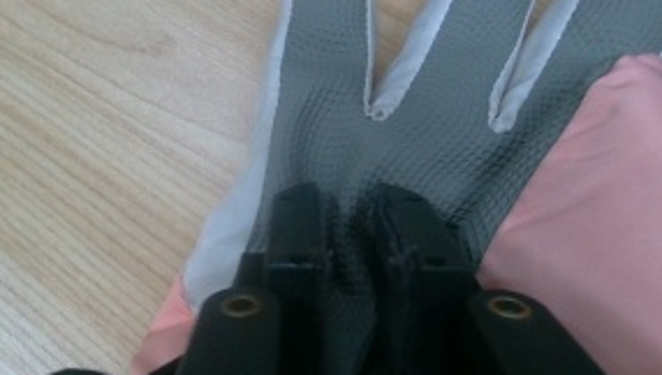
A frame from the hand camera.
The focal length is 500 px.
the grey-and-pink glove at pixel x=452, y=103 to point x=429, y=17 dist (cm)	2.2
sensor-to-point x=429, y=17 distance (cm)	12.1
the grey-and-pink glove at pixel x=452, y=103 range from camera (cm)	11.5
est. distance point x=503, y=12 to point x=459, y=271 (cm)	7.2
measured distance point x=265, y=135 to point x=255, y=77 (cm)	4.0
